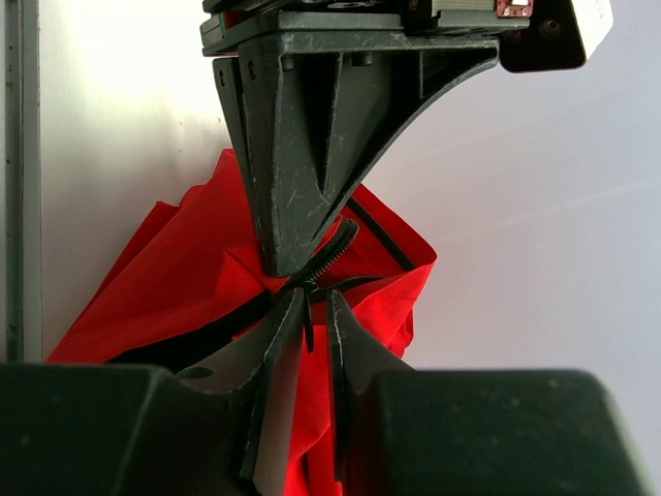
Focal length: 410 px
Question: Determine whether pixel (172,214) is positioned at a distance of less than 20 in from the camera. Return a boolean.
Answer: true

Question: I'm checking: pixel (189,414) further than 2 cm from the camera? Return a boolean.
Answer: true

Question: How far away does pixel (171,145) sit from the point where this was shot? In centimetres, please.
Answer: 38.9 cm

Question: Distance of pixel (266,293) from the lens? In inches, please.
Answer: 6.3 in

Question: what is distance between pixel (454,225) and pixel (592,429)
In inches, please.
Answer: 33.1 in

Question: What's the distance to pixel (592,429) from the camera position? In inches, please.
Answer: 1.2 in

